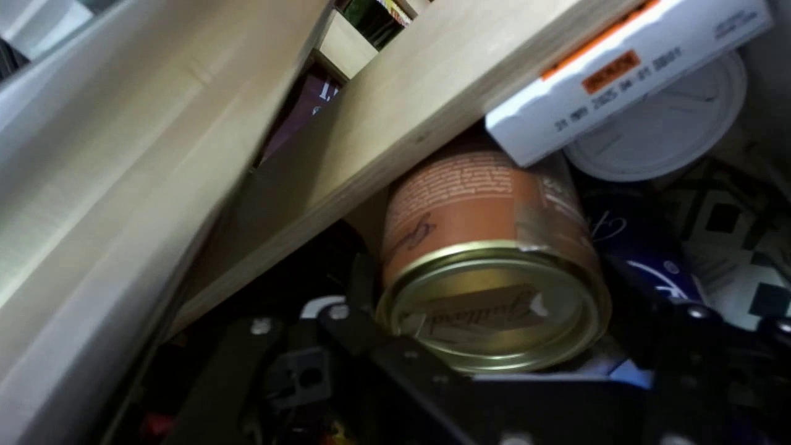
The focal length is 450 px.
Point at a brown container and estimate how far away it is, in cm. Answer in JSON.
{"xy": [457, 204], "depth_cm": 14.0}
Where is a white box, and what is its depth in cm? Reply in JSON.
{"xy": [623, 73], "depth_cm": 12.5}
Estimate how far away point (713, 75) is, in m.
0.149
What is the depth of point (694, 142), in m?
0.163
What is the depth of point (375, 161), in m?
0.165
